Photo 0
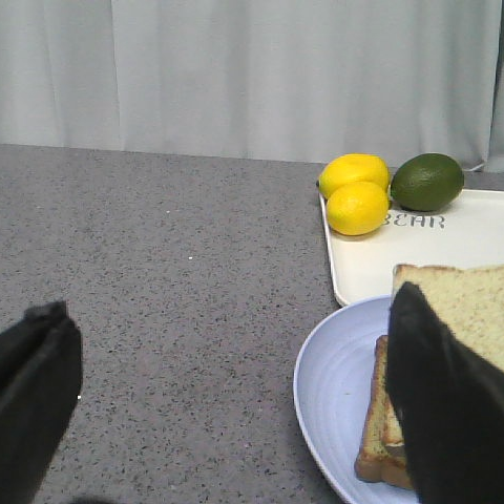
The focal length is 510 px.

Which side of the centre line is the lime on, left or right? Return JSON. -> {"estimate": "right"}
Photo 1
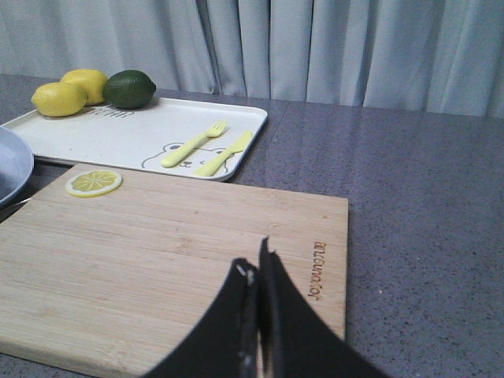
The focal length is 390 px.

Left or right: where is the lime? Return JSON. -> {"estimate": "left"}
